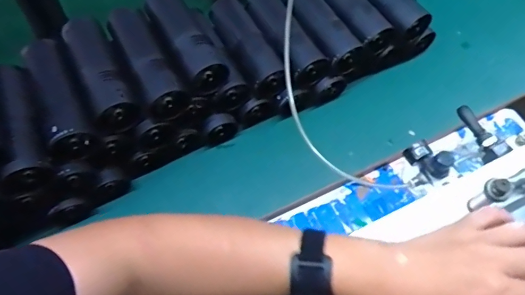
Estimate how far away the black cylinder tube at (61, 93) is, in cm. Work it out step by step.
Edges: (30, 43), (78, 158)
Real size ≈ 15.3 cm
Size in pixels = √((78 − 30)² + (158 − 43)²) = 125 px
Focal length ≈ 430 px
Distance from the camera = focal length × real size / size in pixels = 430 × 15.3 / 125 = 52.6 cm
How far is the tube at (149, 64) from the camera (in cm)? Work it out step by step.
Edges: (114, 10), (177, 116)
Real size ≈ 16.0 cm
Size in pixels = √((177 − 114)² + (116 − 10)²) = 123 px
Distance from the camera = focal length × real size / size in pixels = 430 × 16.0 / 123 = 55.9 cm
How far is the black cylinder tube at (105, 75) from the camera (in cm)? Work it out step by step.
Edges: (73, 19), (124, 129)
Real size ≈ 15.4 cm
Size in pixels = √((124 − 73)² + (129 − 19)²) = 121 px
Distance from the camera = focal length × real size / size in pixels = 430 × 15.4 / 121 = 54.7 cm
